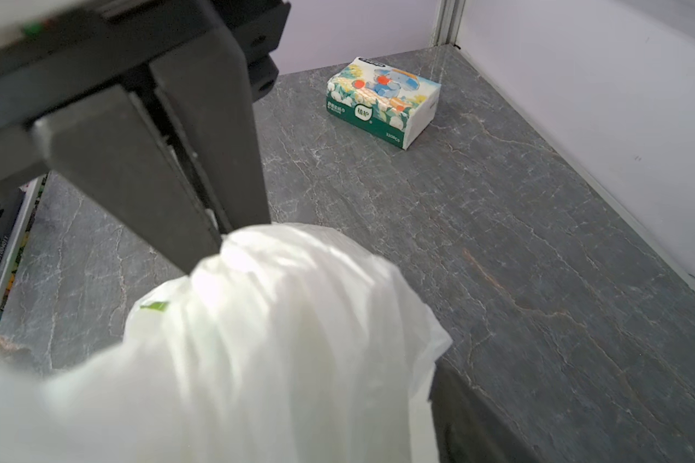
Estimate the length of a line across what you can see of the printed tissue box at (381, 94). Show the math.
Real span: about 9.7 cm
Edges: (368, 132), (392, 67)
Span in pixels = sqrt((392 - 368)^2 + (132 - 67)^2) = 69 px
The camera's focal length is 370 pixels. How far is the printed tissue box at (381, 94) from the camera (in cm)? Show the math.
Depth = focal length * real span / span in pixels = 370 * 9.7 / 69 = 52.0 cm
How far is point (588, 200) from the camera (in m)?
0.445
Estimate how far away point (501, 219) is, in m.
0.437
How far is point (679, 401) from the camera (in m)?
0.307
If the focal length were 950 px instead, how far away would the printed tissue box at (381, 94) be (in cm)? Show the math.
Depth = focal length * real span / span in pixels = 950 * 9.7 / 69 = 133.6 cm
